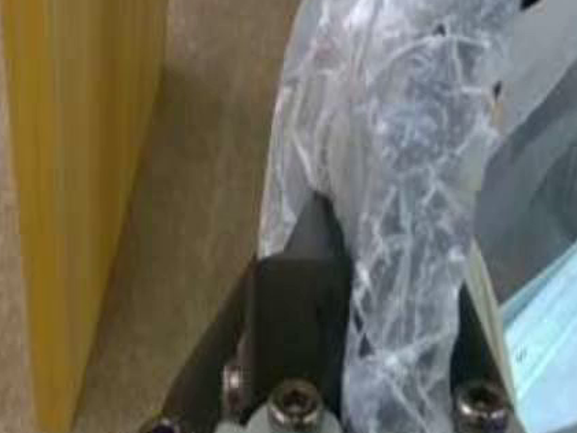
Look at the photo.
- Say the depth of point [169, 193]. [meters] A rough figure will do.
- 0.66 m
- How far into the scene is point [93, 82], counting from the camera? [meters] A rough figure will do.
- 0.42 m
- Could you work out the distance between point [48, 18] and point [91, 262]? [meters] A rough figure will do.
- 0.20 m
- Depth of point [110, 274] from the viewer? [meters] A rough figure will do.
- 0.58 m
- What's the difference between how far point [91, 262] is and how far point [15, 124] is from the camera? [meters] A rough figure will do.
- 0.15 m
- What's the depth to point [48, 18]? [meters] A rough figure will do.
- 0.31 m
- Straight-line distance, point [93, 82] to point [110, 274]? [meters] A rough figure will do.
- 0.19 m
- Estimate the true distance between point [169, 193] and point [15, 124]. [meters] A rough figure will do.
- 0.32 m
